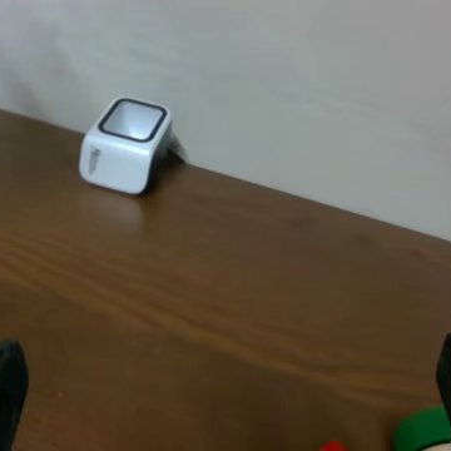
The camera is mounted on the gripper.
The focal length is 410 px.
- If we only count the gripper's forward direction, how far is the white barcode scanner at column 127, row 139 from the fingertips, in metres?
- 0.415 m
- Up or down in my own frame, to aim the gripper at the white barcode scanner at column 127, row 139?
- down
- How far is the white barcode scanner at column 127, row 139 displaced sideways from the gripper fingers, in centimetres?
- 12.2 cm left
